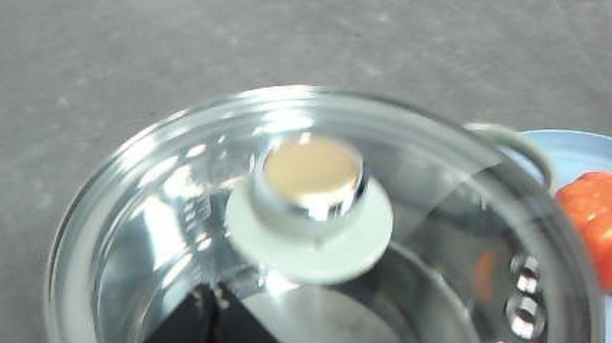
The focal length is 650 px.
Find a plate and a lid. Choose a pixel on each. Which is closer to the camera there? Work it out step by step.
Plate: at (578, 151), depth ≈ 50.4 cm
Lid: at (418, 271), depth ≈ 37.8 cm
Comparison: 37.8 < 50.4
Answer: lid
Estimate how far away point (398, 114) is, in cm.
36.5
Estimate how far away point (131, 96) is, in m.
0.61
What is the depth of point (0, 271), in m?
0.48
